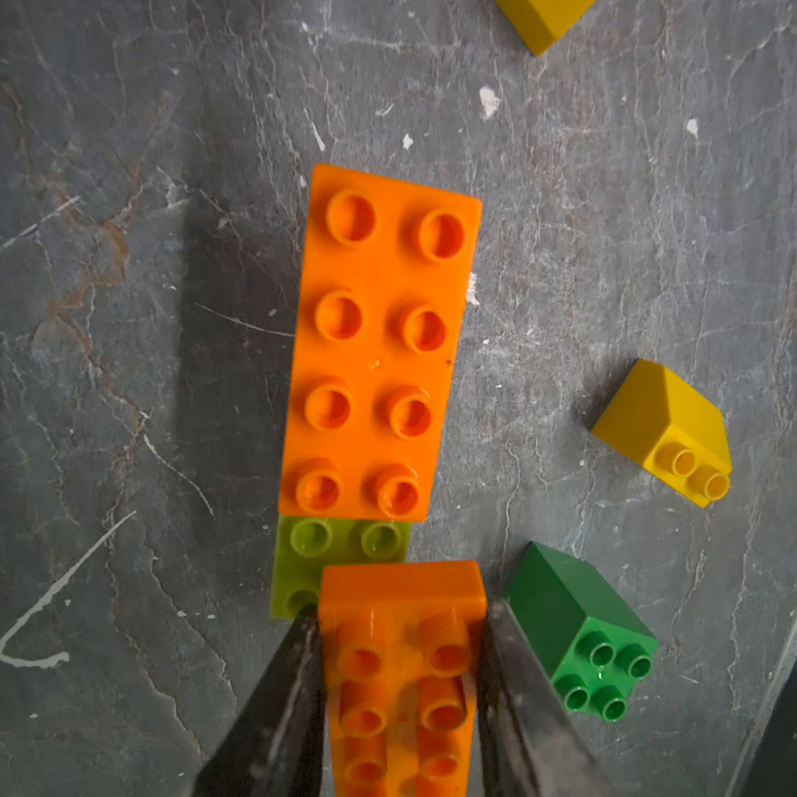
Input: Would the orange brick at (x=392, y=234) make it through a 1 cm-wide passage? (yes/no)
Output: no
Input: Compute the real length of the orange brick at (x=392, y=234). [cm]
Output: approx. 5.8 cm
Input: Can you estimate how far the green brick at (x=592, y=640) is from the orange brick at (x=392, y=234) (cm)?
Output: approx. 13.1 cm
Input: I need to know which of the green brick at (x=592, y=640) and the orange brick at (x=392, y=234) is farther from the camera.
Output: the green brick
